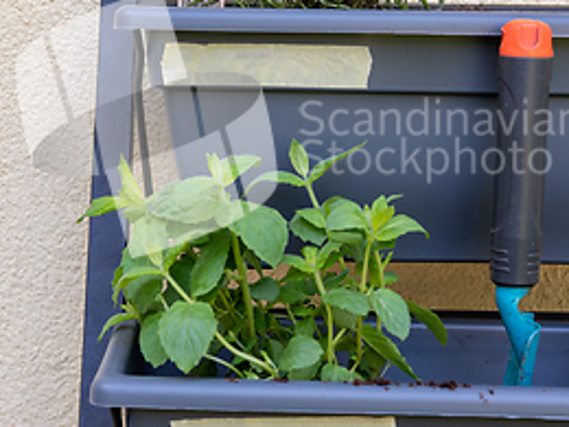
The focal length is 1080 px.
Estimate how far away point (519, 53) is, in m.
0.57
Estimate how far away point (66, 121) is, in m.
0.82
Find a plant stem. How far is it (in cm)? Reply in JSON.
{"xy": [244, 285], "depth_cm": 57.8}
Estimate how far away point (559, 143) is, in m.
0.61
